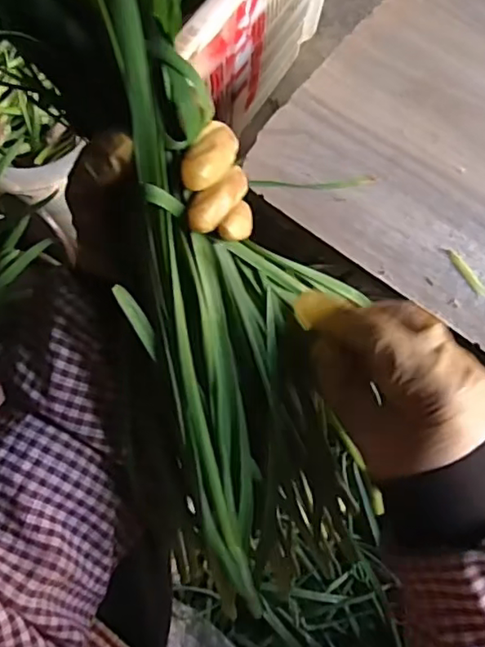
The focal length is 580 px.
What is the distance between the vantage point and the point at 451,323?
53.3 centimetres

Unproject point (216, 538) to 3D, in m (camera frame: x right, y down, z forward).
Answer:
(-0.012, 0.109, 0.305)

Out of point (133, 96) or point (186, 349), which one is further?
point (186, 349)

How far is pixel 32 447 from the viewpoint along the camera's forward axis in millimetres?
313

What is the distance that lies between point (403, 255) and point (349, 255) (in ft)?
0.18

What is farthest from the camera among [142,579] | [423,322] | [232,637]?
[232,637]

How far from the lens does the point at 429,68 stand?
61.6 cm

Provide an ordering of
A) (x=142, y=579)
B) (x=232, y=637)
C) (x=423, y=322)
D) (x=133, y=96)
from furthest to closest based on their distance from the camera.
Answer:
(x=232, y=637) > (x=142, y=579) > (x=423, y=322) > (x=133, y=96)

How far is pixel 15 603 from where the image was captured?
0.29 metres

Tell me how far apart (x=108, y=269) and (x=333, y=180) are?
0.34 m

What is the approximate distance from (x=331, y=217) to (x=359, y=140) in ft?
0.33

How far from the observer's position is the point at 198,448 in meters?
0.29

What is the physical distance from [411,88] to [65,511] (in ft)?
1.76

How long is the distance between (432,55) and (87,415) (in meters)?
0.55

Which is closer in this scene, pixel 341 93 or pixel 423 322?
pixel 423 322

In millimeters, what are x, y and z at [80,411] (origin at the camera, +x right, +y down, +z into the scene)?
(-85, 45, 315)

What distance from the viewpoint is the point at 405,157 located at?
1.934 feet

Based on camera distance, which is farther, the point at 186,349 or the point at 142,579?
the point at 142,579

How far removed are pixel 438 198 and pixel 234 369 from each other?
0.37 metres

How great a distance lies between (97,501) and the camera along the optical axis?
0.32 metres

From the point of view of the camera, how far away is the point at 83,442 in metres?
0.32

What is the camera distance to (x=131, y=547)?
35.9cm

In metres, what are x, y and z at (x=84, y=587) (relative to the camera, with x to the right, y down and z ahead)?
(-0.085, 0.142, 0.329)
